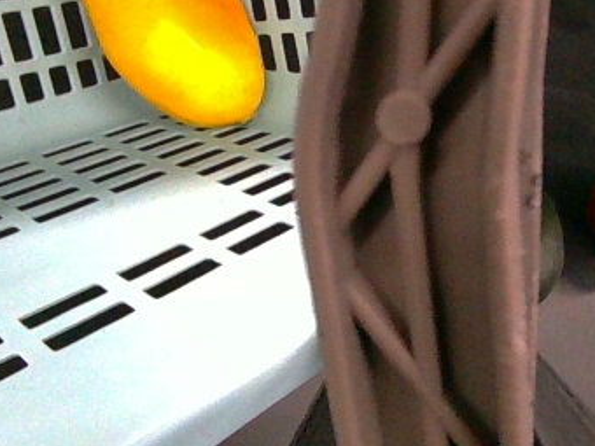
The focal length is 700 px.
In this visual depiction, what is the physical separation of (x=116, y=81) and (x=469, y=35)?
298mm

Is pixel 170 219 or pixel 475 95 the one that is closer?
pixel 475 95

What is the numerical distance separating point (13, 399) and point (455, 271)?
0.123m

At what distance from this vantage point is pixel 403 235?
2.53 inches

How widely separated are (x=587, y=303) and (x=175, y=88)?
38.3cm

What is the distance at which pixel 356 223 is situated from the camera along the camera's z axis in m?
0.066

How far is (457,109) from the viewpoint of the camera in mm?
63

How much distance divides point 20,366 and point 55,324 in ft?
0.050

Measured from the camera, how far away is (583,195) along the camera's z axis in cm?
59.0

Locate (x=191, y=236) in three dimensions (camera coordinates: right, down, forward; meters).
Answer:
(-0.034, 0.004, 0.230)

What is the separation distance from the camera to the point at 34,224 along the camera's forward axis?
24.9cm

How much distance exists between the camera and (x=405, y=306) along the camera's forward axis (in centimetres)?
6.6

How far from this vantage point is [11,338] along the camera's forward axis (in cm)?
18.6

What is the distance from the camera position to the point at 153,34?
29.1cm

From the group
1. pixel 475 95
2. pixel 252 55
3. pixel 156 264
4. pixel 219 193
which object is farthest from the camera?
pixel 252 55

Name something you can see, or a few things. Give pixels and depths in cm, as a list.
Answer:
- grey handle (427, 149): 6.5 cm

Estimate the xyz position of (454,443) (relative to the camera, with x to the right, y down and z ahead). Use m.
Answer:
(0.015, 0.021, 0.066)

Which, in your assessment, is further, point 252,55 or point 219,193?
point 252,55
